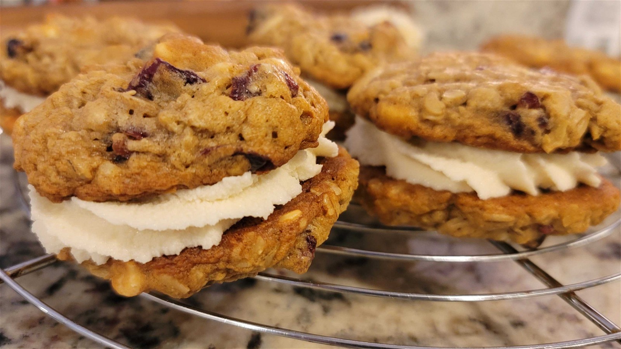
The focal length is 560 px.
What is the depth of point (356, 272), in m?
0.17
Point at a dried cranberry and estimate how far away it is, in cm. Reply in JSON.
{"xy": [150, 73], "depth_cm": 12.6}
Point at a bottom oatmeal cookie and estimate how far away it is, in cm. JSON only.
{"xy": [247, 240], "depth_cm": 12.5}
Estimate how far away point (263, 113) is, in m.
0.12
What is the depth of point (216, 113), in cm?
11.9
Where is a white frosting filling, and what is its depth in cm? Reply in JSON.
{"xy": [171, 213], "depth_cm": 12.1}
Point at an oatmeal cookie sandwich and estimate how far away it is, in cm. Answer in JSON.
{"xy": [184, 168], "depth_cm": 11.8}
